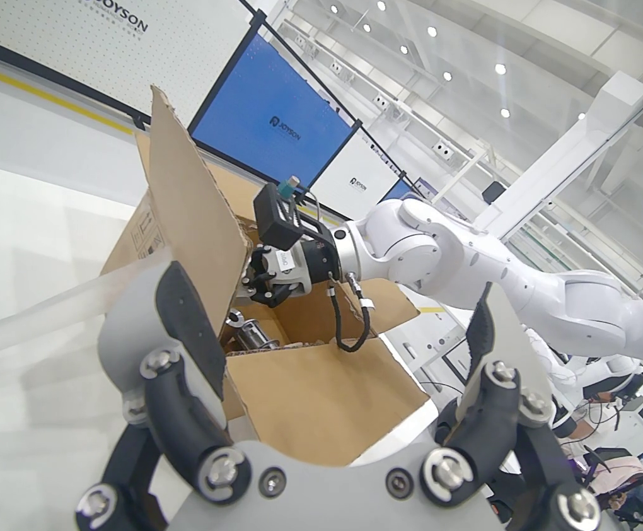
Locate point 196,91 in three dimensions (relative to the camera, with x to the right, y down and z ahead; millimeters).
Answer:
(-927, -1292, 2250)

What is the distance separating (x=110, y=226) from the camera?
0.496m

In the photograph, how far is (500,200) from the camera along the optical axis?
5.612 metres

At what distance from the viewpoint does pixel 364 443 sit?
0.902 ft

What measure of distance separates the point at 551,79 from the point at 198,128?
672.9 centimetres

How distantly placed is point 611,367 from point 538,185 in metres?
5.218

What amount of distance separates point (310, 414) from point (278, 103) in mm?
2803

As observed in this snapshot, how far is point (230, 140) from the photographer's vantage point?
2637 millimetres

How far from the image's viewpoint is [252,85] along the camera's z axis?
7.845 ft

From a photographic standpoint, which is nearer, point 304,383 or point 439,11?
point 304,383

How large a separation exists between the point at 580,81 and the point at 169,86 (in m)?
7.294

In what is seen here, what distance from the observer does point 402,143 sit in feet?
21.565

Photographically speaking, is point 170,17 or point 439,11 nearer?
point 170,17

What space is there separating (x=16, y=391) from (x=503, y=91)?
7.779m

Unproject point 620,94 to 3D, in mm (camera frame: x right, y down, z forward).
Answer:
(5103, -2951, 4532)

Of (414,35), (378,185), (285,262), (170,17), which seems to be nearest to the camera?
(285,262)

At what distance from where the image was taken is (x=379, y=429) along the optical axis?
0.305 meters

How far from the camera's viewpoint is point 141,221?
354mm

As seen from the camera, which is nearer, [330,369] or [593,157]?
[330,369]

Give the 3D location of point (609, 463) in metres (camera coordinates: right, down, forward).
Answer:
(2.000, 1.383, 1.809)

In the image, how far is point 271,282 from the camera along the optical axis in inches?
14.10

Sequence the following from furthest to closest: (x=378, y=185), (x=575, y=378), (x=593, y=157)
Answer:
(x=593, y=157) → (x=378, y=185) → (x=575, y=378)

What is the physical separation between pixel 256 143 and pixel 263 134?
101mm
